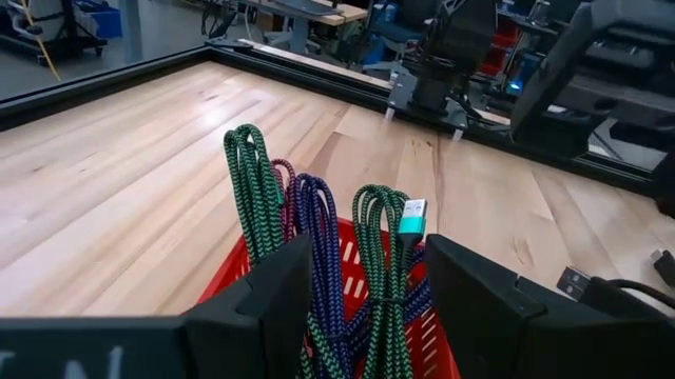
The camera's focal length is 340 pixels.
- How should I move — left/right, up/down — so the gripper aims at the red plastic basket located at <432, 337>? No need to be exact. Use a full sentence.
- Before approaching the red plastic basket located at <432, 337>, the arm must first move 4 cm right and 7 cm down.
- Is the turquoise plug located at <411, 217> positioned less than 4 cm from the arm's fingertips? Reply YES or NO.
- NO
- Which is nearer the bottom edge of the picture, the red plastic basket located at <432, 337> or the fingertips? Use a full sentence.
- The red plastic basket located at <432, 337> is nearer the bottom of the picture than the fingertips.
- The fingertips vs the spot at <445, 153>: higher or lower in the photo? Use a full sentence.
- In the photo, the fingertips appear lower than the spot at <445, 153>.
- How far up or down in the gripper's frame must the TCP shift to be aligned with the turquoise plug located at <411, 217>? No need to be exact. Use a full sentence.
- The up/down offset of the turquoise plug located at <411, 217> from the tool axis, in the end effector's frame, is 2 cm down.
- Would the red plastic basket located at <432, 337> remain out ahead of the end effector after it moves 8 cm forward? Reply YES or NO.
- NO
